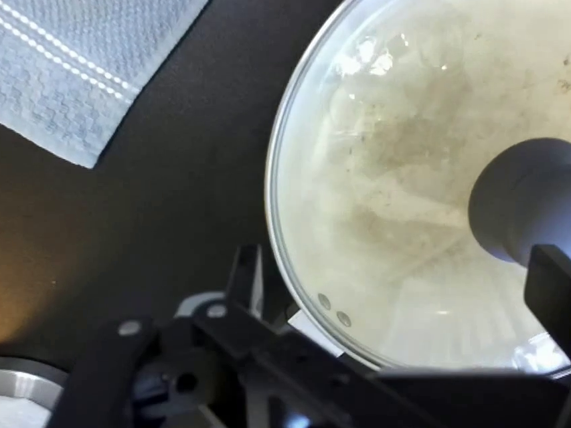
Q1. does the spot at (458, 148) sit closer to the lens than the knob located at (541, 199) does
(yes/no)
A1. no

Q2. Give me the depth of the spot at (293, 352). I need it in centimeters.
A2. 9.3 centimeters

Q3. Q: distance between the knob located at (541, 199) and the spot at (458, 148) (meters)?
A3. 0.110 meters

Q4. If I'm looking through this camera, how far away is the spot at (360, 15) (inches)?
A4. 10.5 inches

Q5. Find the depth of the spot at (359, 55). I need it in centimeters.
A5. 29.7 centimeters

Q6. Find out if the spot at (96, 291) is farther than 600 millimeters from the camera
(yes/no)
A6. no

